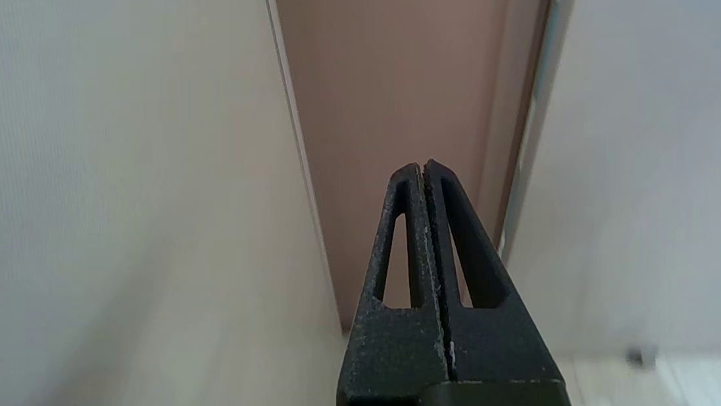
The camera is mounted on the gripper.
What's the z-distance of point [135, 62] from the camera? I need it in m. I'd say 0.211m.
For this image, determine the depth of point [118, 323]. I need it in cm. Roughly 19.8cm.
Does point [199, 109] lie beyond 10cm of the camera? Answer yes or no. yes
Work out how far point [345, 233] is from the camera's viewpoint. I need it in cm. I'd estimate 77.5cm.
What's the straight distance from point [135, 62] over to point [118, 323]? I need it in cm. Estimated: 12.3cm.
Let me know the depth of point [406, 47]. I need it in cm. It's roughly 52.2cm from the lens.
